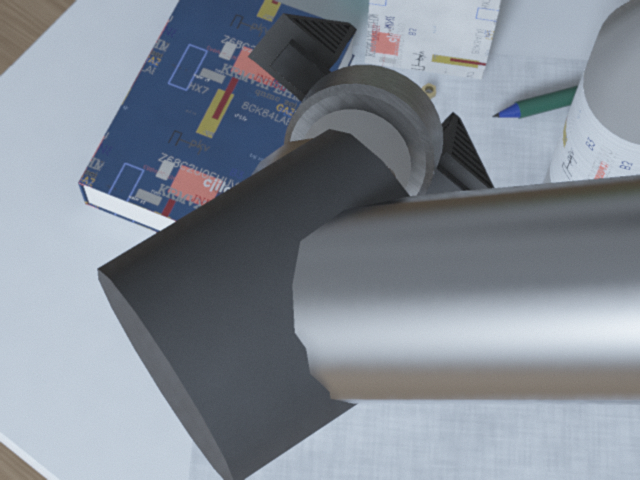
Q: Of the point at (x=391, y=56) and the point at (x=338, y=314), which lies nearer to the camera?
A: The point at (x=338, y=314).
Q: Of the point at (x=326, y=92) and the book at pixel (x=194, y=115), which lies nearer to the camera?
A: The point at (x=326, y=92).
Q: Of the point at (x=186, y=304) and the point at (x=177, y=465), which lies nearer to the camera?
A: The point at (x=186, y=304).
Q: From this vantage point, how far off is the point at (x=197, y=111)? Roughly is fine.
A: Roughly 0.88 m.
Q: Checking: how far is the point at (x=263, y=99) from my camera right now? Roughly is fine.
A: Roughly 0.88 m.
